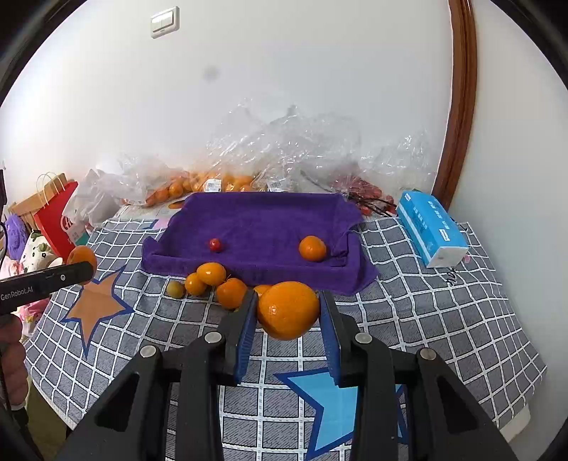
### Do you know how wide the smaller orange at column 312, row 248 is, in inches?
About 1.7 inches, judging by the image.

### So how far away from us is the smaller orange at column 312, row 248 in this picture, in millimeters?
I'd say 330 millimeters.

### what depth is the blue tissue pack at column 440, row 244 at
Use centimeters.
28.8 centimeters from the camera.

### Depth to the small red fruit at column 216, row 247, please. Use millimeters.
Maybe 353 millimeters.

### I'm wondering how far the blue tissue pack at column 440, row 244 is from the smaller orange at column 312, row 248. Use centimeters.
They're about 21.0 centimeters apart.

